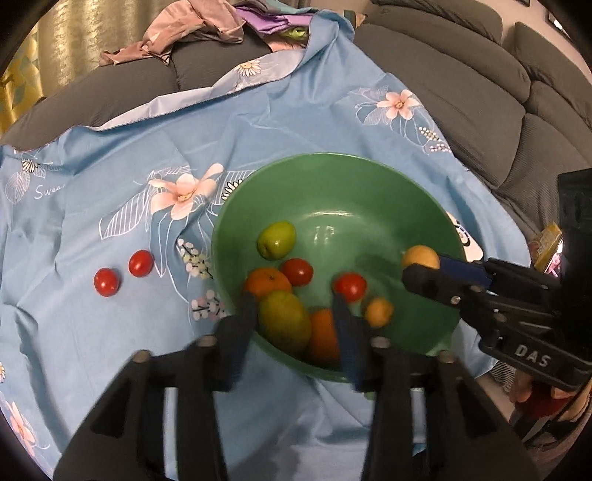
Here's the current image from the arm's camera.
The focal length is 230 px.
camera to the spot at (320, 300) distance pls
~202mm

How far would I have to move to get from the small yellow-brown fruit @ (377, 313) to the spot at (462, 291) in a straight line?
~89mm

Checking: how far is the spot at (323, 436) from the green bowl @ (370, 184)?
~240mm

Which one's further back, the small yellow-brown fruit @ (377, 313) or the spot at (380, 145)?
the spot at (380, 145)

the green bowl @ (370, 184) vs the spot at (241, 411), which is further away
the green bowl @ (370, 184)

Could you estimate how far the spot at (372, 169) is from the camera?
~219mm

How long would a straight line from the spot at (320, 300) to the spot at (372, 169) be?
~142mm

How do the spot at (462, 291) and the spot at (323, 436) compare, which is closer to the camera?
the spot at (462, 291)

